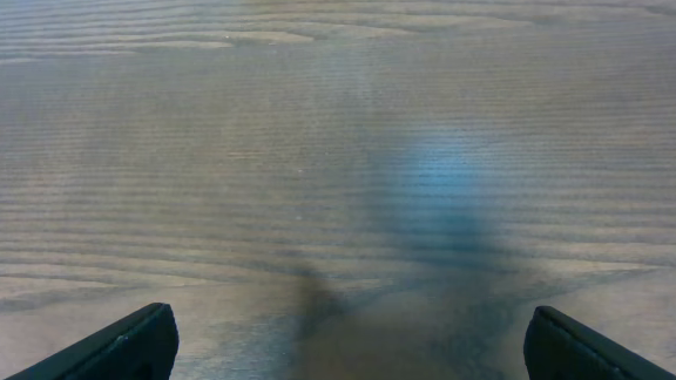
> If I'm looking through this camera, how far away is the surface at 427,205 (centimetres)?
The camera is 20.5 cm from the surface at 427,205.
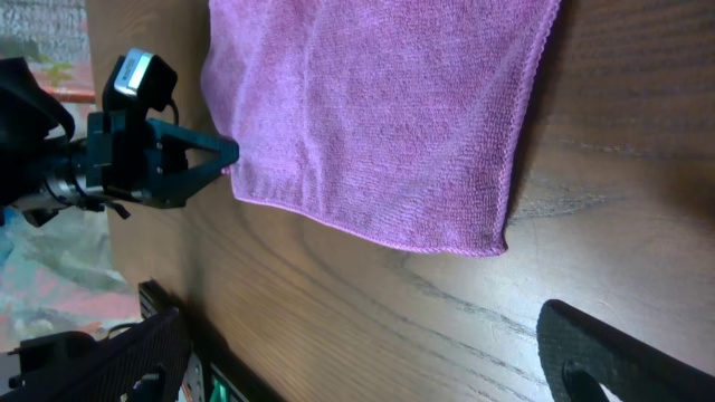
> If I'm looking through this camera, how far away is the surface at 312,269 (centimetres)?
The camera is 26.2 cm from the surface at 312,269.
